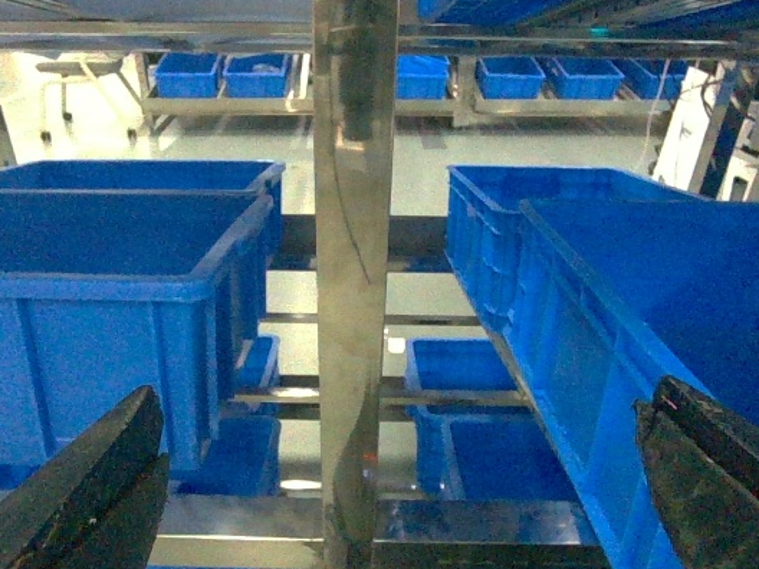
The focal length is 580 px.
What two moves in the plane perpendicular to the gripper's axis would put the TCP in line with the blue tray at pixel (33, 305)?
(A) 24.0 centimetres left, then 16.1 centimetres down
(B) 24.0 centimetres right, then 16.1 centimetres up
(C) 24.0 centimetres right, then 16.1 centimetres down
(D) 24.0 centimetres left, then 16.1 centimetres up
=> A
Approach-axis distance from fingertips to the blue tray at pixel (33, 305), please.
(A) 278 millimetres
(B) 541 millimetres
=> A
